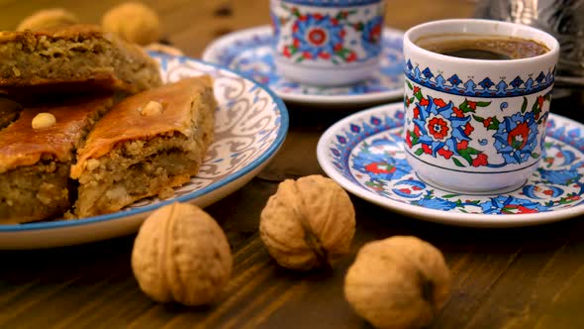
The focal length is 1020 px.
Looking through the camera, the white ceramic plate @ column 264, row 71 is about 0.547 m away.
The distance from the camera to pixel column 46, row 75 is 0.423 m.
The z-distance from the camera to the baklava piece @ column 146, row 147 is 0.392 m.
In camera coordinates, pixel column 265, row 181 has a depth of 0.417 m.
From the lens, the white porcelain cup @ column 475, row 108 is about 0.380 m away.
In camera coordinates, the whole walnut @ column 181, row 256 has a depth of 0.323 m.
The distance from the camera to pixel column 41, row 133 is 0.392 m.
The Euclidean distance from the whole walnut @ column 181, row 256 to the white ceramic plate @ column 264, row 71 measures 0.238 m.
